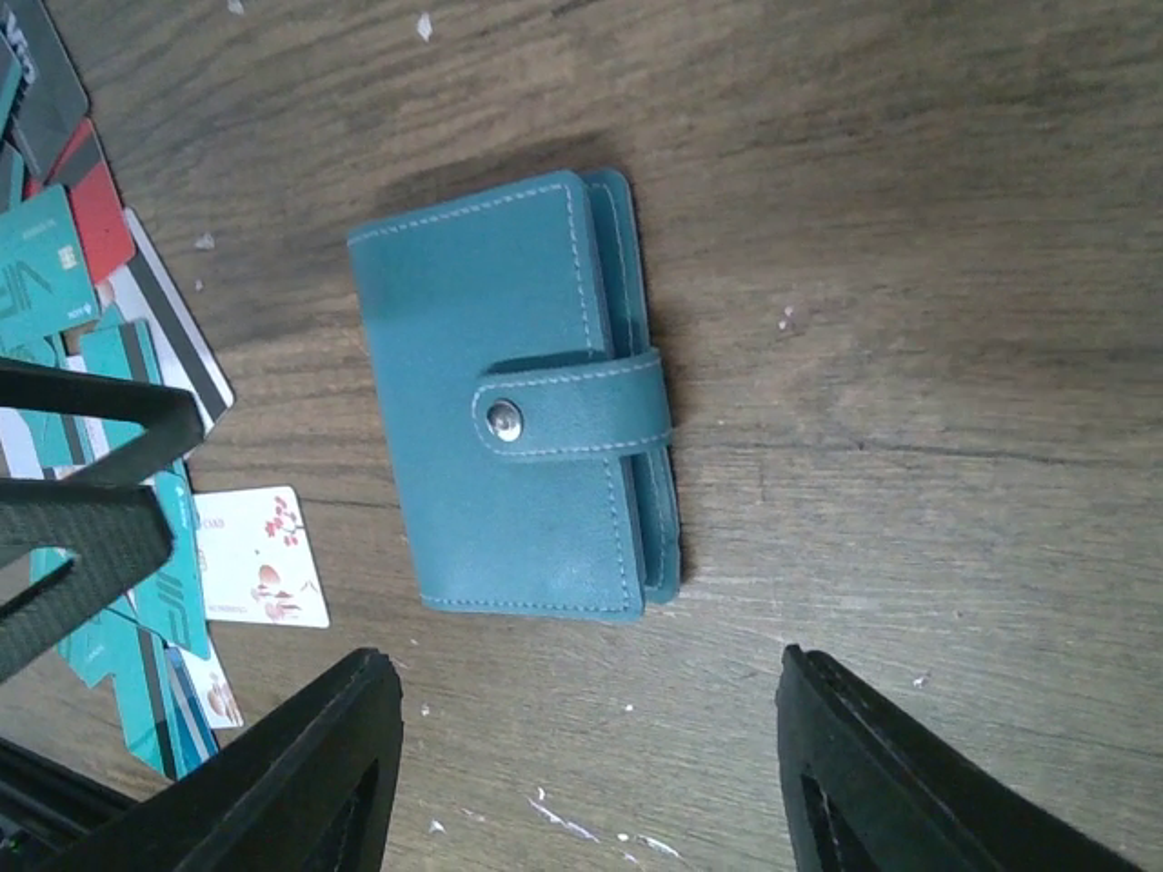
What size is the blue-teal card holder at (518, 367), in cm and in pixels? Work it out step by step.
True size ~ 10.3 cm
Edge pixels: (484, 193), (567, 616)
Apparent size = sqrt((567 - 484)**2 + (616 - 193)**2) = 431 px
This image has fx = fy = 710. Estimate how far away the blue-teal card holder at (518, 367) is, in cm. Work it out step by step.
Depth = focal length * true size / apparent size = 710 * 10.3 / 431 = 17.0 cm
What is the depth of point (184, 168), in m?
0.241
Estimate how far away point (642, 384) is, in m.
0.156
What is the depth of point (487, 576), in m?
0.185
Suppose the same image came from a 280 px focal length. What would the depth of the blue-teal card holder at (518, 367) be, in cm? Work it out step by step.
Depth = focal length * true size / apparent size = 280 * 10.3 / 431 = 6.7 cm
